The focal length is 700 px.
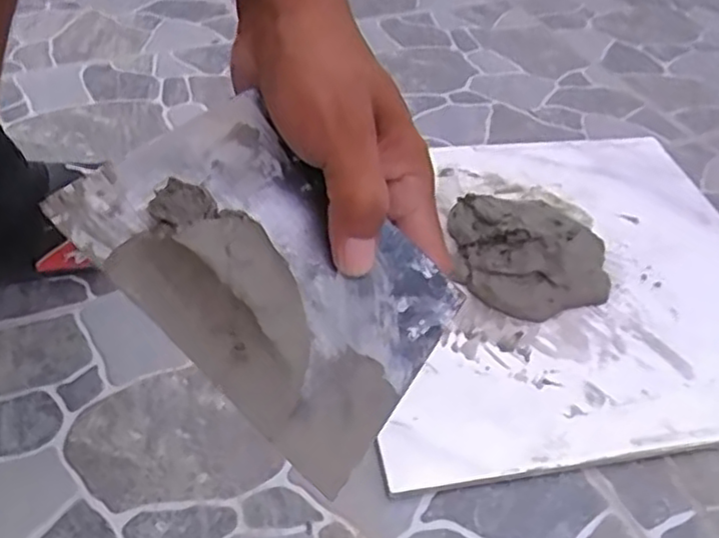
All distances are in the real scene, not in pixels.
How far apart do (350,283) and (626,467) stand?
1.084 feet

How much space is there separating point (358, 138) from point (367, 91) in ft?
0.068

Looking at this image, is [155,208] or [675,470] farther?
[675,470]

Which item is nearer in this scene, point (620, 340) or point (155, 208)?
point (155, 208)

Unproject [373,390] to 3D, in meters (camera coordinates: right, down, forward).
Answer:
(0.005, 0.045, 0.257)

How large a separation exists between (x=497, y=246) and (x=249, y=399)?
0.399 metres

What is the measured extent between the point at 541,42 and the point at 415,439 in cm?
60.3

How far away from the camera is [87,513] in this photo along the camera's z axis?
45.0 centimetres

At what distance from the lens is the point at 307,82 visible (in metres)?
0.248

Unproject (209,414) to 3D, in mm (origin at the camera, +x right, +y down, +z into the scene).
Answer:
(-109, 106, 507)

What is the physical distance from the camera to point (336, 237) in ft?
0.845

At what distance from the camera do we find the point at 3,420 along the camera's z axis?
495 millimetres

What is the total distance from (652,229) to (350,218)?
1.638 ft

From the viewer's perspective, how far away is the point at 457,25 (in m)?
0.890

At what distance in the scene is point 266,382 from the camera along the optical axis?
245 mm

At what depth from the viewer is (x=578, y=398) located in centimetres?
52.6

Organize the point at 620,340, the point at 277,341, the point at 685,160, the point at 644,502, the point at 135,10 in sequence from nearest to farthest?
the point at 277,341, the point at 644,502, the point at 620,340, the point at 685,160, the point at 135,10

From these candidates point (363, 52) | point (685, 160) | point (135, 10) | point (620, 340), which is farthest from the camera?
point (135, 10)

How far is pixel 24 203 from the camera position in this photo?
1.656ft

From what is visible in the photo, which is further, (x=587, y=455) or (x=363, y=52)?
(x=587, y=455)

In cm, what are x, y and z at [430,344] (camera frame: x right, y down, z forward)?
(2.7, 2.9, 26.9)

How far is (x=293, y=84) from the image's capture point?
0.828 ft

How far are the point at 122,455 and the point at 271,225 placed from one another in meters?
0.291
